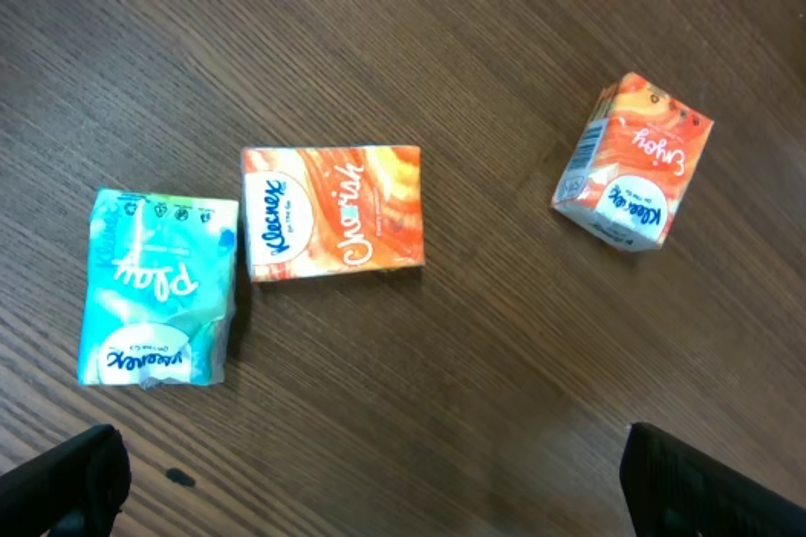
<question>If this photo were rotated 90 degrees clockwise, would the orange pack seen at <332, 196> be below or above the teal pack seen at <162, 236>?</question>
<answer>below</answer>
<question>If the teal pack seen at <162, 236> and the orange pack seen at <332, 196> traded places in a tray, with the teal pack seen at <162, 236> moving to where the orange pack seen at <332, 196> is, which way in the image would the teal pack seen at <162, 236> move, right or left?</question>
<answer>right</answer>
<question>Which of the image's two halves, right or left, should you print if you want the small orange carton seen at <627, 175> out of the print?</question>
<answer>left</answer>
